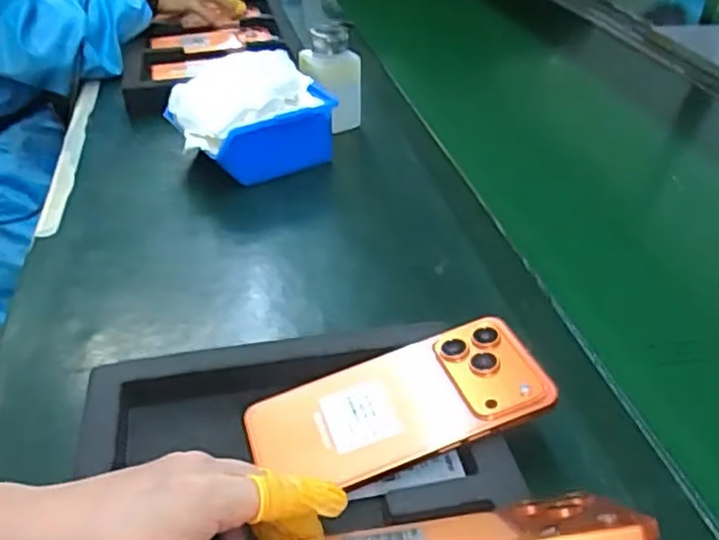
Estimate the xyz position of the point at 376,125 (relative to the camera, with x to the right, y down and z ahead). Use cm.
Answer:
(1.9, -16.1, 76.1)

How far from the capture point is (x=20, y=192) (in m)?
0.90

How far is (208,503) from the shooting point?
26.8 cm

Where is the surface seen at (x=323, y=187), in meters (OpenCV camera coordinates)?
(-0.035, -0.079, 0.656)

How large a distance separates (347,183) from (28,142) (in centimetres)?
52.6

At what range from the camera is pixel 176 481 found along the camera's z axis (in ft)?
0.90

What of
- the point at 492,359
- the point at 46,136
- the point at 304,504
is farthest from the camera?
the point at 46,136

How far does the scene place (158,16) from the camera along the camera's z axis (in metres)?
0.99

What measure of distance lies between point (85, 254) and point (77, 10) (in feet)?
1.32

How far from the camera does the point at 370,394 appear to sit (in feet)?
1.26

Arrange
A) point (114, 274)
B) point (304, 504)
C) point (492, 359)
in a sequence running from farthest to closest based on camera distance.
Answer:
point (114, 274) → point (492, 359) → point (304, 504)

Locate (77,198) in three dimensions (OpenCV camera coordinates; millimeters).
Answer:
(-263, -67, 638)

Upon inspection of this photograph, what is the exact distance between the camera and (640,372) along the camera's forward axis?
0.61 m

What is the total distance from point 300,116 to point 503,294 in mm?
254

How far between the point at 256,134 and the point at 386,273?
0.18m

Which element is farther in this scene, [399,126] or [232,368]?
[399,126]

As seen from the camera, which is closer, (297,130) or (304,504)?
(304,504)

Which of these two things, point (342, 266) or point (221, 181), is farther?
point (221, 181)

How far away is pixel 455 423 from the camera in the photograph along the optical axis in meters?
0.36

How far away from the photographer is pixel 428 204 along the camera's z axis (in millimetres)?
626

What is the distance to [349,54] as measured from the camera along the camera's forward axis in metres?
0.71

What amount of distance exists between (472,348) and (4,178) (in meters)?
0.75

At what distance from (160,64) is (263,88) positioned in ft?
0.90
